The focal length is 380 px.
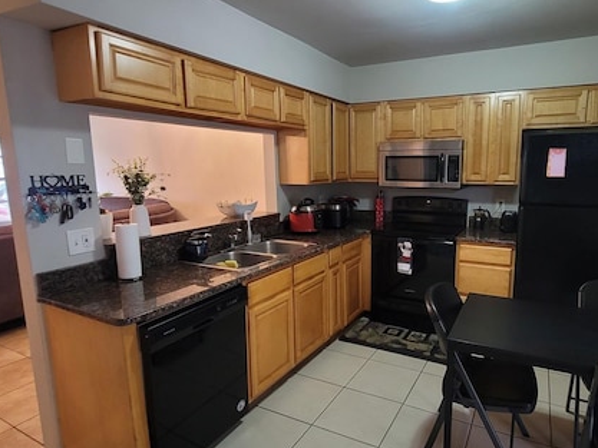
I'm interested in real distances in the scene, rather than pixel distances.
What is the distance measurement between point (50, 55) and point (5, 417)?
216cm

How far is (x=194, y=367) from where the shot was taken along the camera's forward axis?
6.35ft

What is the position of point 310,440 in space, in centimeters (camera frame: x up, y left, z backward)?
(-119, -7, -210)

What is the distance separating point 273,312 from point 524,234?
1.93m

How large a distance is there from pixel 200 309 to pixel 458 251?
216 centimetres

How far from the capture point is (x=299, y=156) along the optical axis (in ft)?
10.9

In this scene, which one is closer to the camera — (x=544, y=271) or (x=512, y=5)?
(x=512, y=5)

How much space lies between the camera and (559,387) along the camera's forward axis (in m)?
2.38

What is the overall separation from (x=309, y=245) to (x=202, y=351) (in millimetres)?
1230

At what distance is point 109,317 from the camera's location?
1663mm

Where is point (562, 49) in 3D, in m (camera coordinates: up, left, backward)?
(1.39, -2.10, -2.81)

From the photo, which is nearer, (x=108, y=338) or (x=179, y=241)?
(x=108, y=338)

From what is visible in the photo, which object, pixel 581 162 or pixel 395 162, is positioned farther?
pixel 395 162

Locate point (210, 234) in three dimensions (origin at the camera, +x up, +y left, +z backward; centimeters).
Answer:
(-7, 61, -286)

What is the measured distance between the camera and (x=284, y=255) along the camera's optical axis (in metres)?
2.67

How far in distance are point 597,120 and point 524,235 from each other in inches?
42.3

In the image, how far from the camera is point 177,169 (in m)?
4.35

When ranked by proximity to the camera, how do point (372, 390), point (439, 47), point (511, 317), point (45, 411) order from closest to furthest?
point (511, 317), point (45, 411), point (372, 390), point (439, 47)

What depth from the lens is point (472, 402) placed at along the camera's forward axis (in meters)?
1.59

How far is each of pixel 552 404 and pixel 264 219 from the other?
249 centimetres

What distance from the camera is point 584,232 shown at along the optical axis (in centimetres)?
247

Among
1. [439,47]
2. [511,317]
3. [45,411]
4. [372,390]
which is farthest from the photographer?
[439,47]

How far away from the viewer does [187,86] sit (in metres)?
2.24
